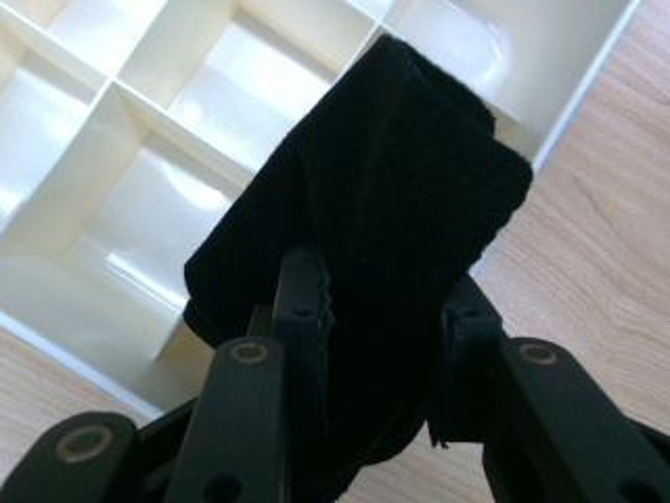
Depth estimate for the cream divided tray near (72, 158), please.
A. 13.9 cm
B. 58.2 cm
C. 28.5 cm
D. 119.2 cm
A. 13.9 cm
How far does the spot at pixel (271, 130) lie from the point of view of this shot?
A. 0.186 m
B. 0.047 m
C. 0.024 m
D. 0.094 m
A. 0.186 m
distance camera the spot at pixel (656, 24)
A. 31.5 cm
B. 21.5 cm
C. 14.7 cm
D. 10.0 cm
B. 21.5 cm
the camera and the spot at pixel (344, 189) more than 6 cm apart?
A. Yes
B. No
A. Yes
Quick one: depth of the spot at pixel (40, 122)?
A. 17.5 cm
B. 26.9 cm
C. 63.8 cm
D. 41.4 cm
A. 17.5 cm
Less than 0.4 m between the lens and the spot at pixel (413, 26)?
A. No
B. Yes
B. Yes
